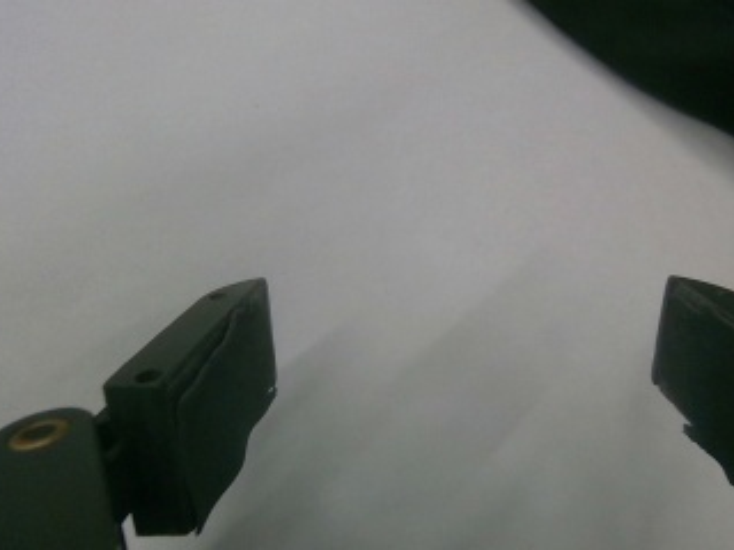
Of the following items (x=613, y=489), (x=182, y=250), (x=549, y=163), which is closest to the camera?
(x=613, y=489)

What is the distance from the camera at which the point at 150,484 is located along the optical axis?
0.067 meters

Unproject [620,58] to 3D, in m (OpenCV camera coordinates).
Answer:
(0.105, -0.090, 0.195)

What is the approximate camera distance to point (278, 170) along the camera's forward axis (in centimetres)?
15.5

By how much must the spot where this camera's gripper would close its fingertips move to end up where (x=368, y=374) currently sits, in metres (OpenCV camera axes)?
(-0.020, 0.017, 0.013)

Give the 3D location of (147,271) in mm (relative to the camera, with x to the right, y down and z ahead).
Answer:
(-56, -1, 135)

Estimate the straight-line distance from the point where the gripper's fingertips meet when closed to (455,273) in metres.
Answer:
0.030

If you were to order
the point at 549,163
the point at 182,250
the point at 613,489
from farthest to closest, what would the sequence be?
the point at 549,163 → the point at 182,250 → the point at 613,489

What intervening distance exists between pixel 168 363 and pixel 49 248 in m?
0.090

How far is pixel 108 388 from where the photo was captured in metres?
0.064

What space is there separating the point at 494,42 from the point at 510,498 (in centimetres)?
16.7

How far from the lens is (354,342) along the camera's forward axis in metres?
0.129

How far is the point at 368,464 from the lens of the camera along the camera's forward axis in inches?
4.51

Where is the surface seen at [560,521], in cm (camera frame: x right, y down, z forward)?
(4.5, 5.7, 11.0)

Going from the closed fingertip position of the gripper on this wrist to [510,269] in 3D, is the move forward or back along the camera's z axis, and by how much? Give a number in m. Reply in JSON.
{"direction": "forward", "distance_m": 0.031}

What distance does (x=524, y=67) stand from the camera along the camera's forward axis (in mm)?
187

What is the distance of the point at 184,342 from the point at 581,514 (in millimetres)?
97

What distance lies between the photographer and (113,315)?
0.423 feet

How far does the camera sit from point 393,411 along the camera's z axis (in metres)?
0.121

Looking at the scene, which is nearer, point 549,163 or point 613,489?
point 613,489

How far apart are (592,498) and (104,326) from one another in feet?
0.409

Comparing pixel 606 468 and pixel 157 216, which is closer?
pixel 606 468

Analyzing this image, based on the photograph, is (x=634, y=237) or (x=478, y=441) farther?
(x=634, y=237)

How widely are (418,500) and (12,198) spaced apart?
13.2cm

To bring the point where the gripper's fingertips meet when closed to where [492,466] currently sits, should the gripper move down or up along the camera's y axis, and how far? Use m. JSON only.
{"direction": "down", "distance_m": 0.038}

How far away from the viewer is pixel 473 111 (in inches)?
6.83
